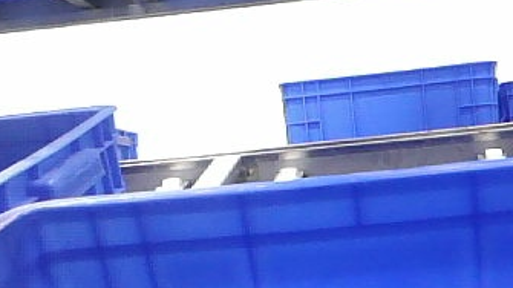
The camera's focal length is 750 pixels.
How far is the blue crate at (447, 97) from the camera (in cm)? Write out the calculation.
Actual span ≈ 41.6 cm
Edges: (285, 113), (496, 91)
Apparent span = √((496 - 285)² + (113 - 91)²) = 212 px
Distance = focal length · actual span / apparent span = 750 · 41.6 / 212 = 147.2 cm
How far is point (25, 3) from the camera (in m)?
2.089
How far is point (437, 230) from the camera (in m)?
0.452
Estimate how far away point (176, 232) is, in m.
0.460
